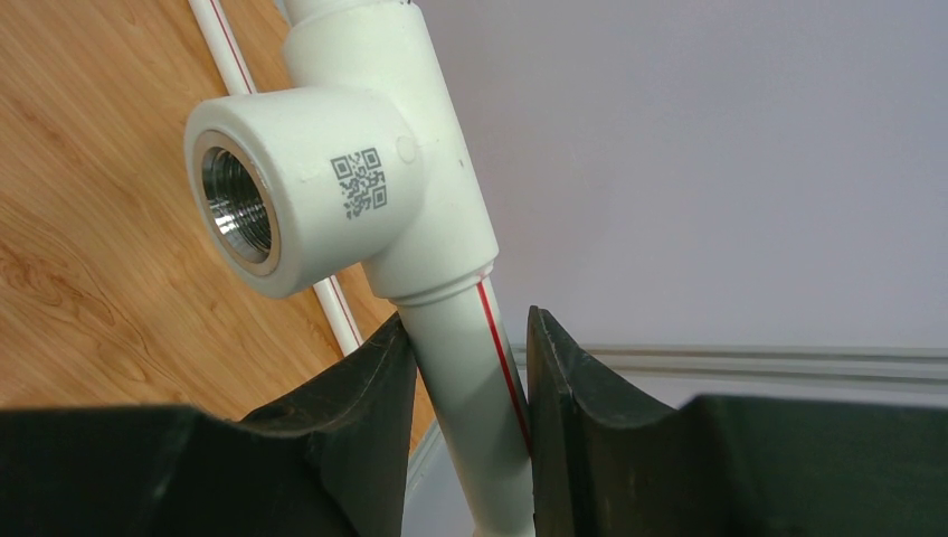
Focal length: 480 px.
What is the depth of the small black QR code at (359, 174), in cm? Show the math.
True span ≈ 1.1 cm
Opposite edges: (353, 152), (369, 208)
Span in the image = √((369 - 353)² + (208 - 152)²) = 58 px
Distance from the camera = focal length × true span / span in the image = 480 × 1.1 / 58 = 9.1 cm
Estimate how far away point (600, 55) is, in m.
0.43
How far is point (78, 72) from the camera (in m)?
0.38
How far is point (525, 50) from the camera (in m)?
0.46
